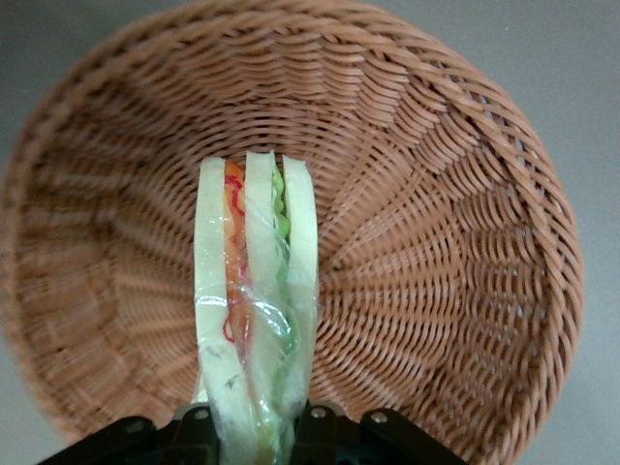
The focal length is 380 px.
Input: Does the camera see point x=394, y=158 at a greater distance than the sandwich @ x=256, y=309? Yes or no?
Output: yes
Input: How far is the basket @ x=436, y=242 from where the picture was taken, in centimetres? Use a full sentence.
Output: In this image, the depth of the basket @ x=436, y=242 is roughly 20.9 centimetres.
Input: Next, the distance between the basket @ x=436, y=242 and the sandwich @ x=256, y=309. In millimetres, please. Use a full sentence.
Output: A straight line from the basket @ x=436, y=242 to the sandwich @ x=256, y=309 would be 122 millimetres long.
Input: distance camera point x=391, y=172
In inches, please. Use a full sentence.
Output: The depth of point x=391, y=172 is 7.9 inches.
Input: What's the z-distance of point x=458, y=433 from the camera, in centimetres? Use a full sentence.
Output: From the viewpoint of this photo, point x=458, y=433 is 21.0 centimetres away.
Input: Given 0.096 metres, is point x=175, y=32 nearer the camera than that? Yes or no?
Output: no
